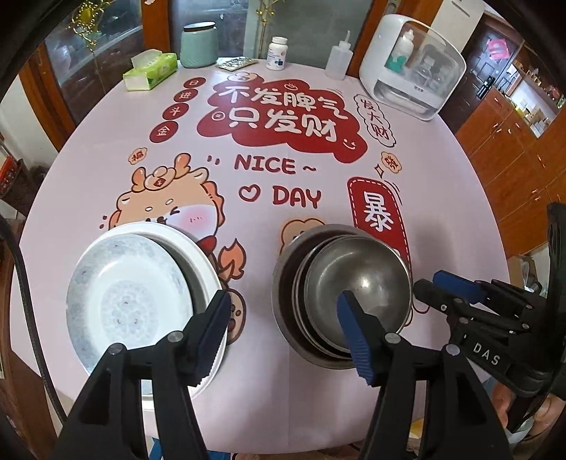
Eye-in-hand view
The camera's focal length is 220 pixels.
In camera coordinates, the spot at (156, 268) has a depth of 208mm.
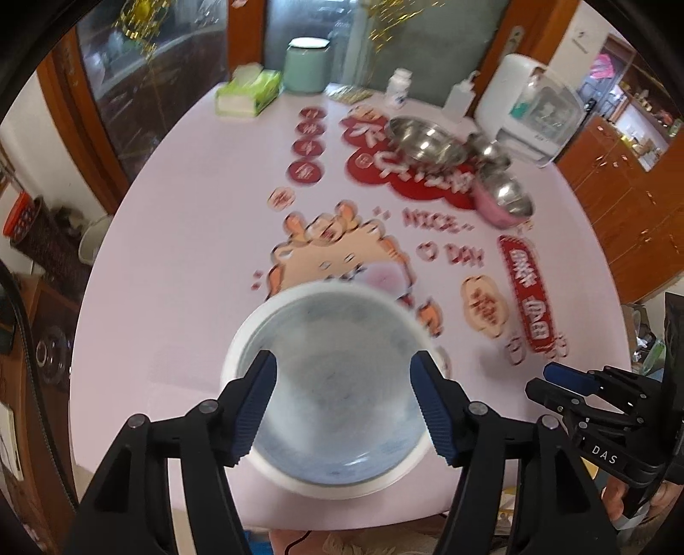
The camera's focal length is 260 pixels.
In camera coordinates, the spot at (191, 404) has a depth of 223mm.
